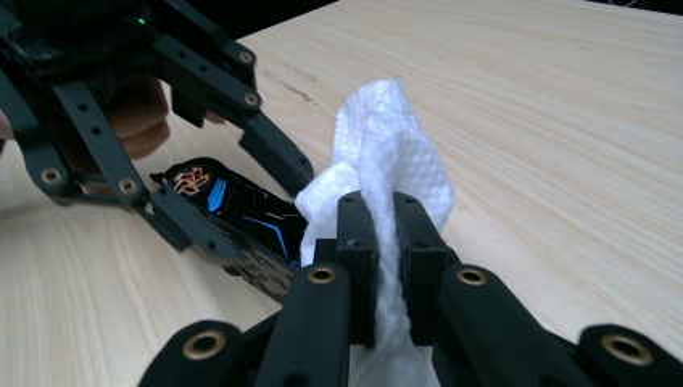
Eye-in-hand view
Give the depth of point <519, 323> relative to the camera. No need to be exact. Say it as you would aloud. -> Fifty-five millimetres
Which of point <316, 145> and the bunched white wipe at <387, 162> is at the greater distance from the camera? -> Point <316, 145>
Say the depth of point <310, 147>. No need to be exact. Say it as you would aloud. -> Two hundred sixty-seven millimetres
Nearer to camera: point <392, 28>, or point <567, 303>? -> Point <567, 303>
